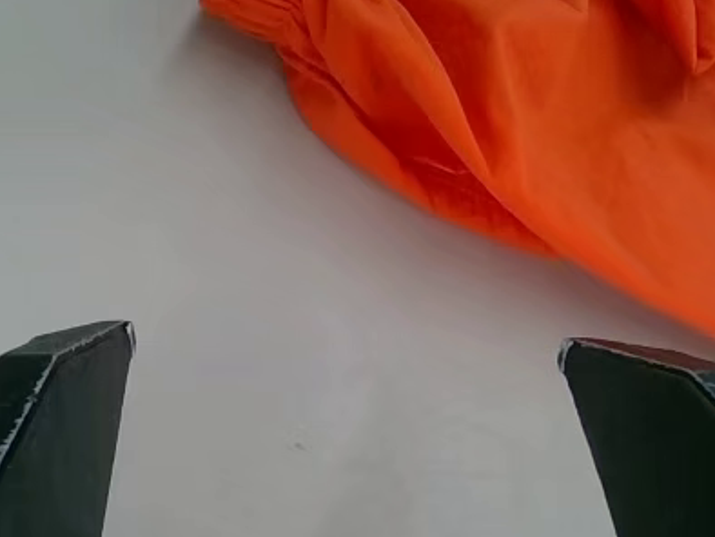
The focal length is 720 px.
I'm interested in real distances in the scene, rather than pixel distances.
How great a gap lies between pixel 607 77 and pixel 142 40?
0.155m

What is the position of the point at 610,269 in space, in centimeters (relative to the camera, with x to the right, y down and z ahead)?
(7.4, 0.0, 21.5)

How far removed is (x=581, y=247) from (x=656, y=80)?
3.84 inches

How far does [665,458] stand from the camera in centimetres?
7.9

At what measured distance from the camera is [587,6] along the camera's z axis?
252 millimetres

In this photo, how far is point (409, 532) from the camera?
0.567ft

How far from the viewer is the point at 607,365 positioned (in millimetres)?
92

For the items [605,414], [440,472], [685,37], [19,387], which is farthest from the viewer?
[685,37]

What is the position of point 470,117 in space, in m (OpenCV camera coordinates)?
(0.030, -0.041, 0.198)

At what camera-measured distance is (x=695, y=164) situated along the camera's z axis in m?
0.267

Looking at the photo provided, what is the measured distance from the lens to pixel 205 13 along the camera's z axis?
216mm

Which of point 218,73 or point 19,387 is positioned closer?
point 19,387

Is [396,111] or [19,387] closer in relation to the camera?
[19,387]

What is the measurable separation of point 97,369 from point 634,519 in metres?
0.067

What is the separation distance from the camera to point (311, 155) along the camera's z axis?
0.206m

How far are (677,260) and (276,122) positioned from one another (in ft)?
0.452

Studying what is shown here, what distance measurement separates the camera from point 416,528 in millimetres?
174

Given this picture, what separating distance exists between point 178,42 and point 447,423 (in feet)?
0.436

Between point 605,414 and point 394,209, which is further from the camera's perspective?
point 394,209

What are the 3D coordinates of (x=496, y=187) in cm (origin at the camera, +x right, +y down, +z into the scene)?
(3.6, -2.1, 19.4)

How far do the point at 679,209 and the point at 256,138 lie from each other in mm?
148

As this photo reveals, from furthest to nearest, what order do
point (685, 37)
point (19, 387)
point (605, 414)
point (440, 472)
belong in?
point (685, 37)
point (440, 472)
point (605, 414)
point (19, 387)

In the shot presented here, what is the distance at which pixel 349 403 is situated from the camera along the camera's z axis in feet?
0.586
